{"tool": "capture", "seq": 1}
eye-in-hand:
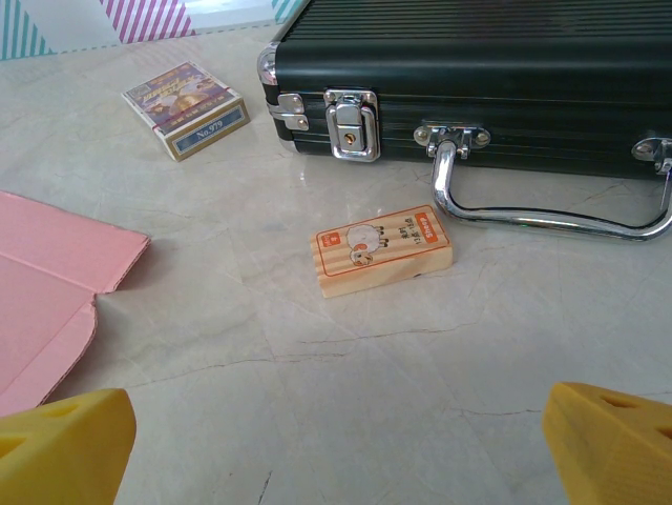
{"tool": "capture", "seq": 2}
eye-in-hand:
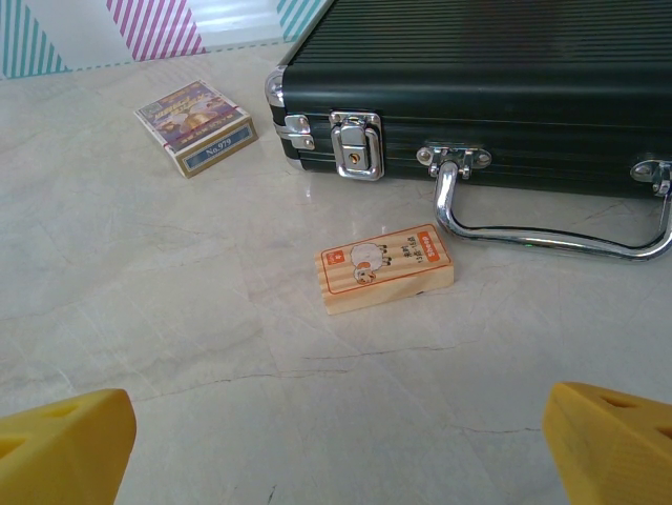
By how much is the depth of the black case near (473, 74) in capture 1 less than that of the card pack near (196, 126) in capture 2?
0.11 meters.
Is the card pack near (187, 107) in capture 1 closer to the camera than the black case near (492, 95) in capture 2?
No.
